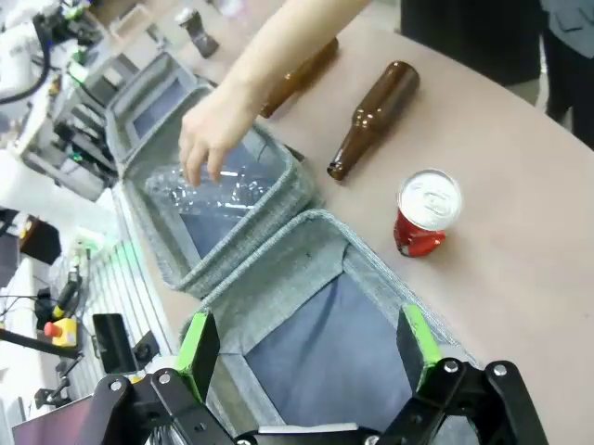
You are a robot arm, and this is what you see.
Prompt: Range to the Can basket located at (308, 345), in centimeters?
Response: About 36.2 cm.

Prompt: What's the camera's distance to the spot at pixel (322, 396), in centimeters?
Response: Approximately 33.2 cm.

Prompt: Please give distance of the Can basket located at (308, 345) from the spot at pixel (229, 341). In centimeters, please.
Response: They're about 10.0 cm apart.

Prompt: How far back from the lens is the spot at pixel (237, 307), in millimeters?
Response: 386 mm, roughly.

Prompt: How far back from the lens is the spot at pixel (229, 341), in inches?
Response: About 15.4 in.

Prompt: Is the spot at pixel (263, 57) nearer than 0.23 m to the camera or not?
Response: No.

